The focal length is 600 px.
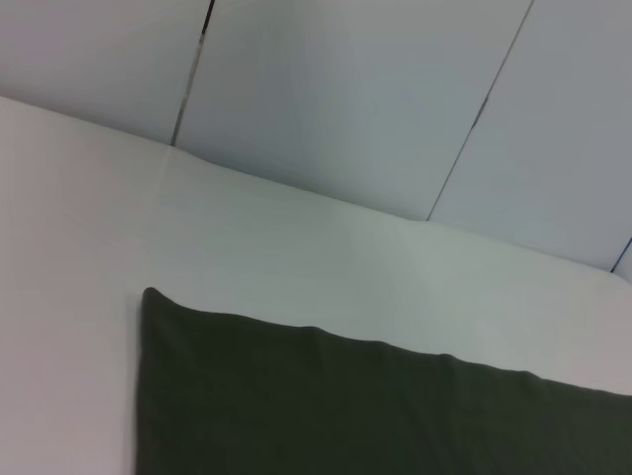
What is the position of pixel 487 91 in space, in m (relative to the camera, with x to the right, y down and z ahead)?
(0.236, -0.202, 0.845)

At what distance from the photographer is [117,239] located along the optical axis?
0.523 m

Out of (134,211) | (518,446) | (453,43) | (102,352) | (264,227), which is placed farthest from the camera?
(453,43)

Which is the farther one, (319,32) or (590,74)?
(590,74)

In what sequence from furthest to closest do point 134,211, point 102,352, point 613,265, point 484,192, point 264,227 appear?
1. point 613,265
2. point 484,192
3. point 264,227
4. point 134,211
5. point 102,352

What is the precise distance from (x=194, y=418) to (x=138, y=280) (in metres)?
0.154

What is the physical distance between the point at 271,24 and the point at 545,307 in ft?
1.601

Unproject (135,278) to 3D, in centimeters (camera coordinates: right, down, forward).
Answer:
(-14.1, 3.2, 47.6)

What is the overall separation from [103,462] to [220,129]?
0.543 m

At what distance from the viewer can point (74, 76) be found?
73.1 cm

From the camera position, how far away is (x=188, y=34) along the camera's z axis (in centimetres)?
73.3

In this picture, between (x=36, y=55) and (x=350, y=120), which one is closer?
(x=36, y=55)

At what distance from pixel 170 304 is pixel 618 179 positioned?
800mm

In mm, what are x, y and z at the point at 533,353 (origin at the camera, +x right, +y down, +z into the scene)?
(225, 119, 632)

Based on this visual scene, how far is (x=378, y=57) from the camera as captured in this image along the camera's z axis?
786mm

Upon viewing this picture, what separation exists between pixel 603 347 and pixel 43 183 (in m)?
0.637

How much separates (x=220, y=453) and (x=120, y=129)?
0.540m

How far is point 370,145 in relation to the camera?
0.839 metres

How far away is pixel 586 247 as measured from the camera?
40.50 inches

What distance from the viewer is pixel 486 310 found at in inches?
27.11

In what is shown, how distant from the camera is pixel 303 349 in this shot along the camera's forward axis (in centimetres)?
47.0

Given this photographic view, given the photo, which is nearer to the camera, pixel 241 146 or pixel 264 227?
pixel 264 227

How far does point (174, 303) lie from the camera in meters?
0.463
